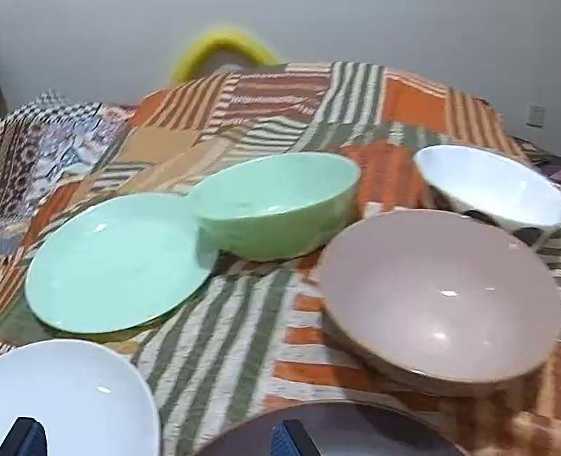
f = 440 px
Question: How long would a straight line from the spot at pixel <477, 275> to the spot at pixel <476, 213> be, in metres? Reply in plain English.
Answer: Straight-line distance, the spot at pixel <477, 275> to the spot at pixel <476, 213>: 0.047 metres.

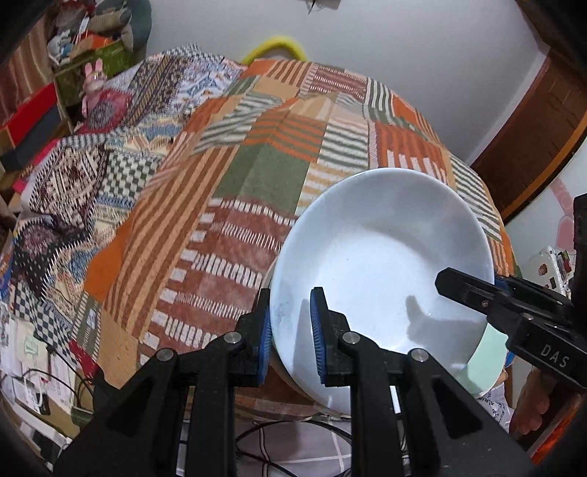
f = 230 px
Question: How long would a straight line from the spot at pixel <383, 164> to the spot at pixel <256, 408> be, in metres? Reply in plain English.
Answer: Straight-line distance, the spot at pixel <383, 164> to the spot at pixel <256, 408>: 0.373 metres.

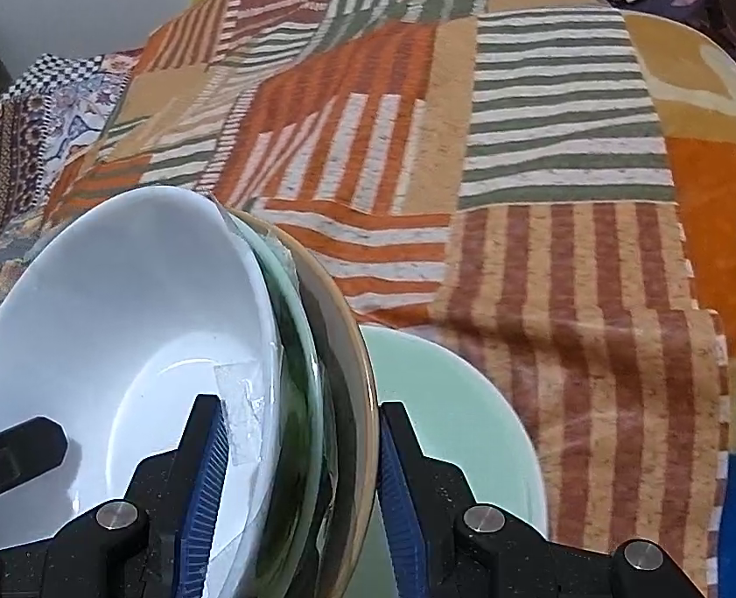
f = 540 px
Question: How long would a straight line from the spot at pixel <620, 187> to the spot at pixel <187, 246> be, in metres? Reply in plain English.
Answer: Straight-line distance, the spot at pixel <620, 187> to the spot at pixel <187, 246>: 0.237 metres.

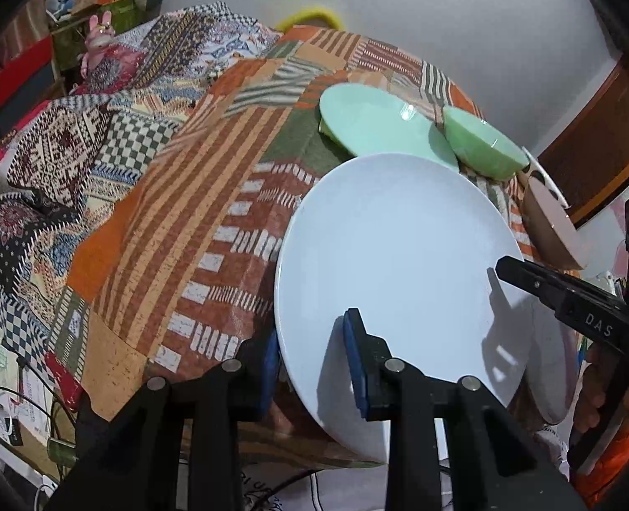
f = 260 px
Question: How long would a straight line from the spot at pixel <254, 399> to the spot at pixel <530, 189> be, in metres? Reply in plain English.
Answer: Straight-line distance, the spot at pixel <254, 399> to the spot at pixel <530, 189>: 0.360 metres.

